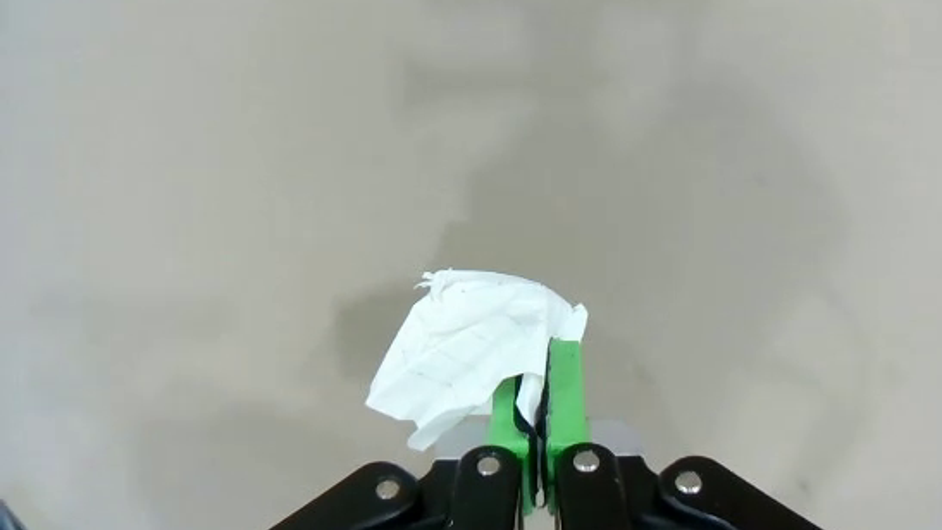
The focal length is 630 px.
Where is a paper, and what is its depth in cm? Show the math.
Position in the image: (479, 329)
Endpoints: (440, 435), (516, 277)
Apparent span = √((516 - 440)² + (435 - 277)²) = 175 px
True span ≈ 4.2 cm
Depth = focal length · true span / apparent span = 630 · 4.2 / 175 = 15.1 cm
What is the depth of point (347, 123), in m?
0.172
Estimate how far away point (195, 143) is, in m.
0.172
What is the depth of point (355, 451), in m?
0.195
